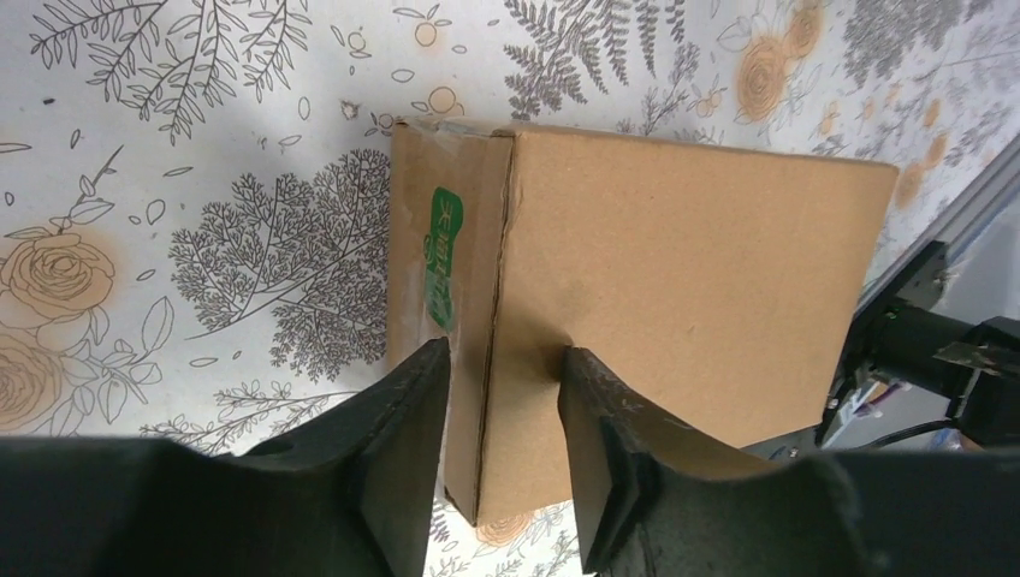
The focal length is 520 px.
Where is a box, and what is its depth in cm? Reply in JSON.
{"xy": [664, 253], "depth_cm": 15.6}
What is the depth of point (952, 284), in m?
0.52
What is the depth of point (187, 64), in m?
0.16
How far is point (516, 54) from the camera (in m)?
0.21
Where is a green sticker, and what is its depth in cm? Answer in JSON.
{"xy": [448, 207], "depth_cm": 15.2}
